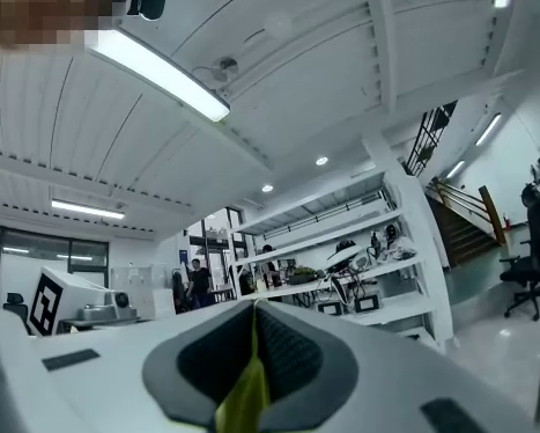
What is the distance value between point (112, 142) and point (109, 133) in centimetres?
14.5

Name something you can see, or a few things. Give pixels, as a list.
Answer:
- cloth (239, 420)

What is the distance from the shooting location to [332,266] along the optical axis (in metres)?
1.58

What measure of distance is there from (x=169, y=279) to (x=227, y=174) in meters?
3.35

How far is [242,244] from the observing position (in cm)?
773.1

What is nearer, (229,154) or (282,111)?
(282,111)

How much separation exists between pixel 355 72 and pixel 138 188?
3309 millimetres

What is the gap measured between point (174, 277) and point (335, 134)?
4.83m

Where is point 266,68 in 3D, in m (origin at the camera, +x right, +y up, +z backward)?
(-0.008, 1.359, -1.335)

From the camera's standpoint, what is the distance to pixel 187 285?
13.837ft

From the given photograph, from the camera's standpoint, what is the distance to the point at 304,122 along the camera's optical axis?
2090 millimetres

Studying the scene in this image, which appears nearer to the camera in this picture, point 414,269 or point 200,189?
point 414,269

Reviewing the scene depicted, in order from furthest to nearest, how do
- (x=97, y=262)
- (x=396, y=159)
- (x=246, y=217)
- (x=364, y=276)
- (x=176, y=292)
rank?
(x=246, y=217) > (x=176, y=292) > (x=97, y=262) > (x=396, y=159) > (x=364, y=276)

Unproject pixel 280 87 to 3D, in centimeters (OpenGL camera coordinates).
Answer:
(12.6, 131.7, -155.7)

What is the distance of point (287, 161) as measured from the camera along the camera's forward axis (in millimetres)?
2546

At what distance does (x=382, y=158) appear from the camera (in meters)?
1.87

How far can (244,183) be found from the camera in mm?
2834

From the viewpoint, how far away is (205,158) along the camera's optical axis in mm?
2206
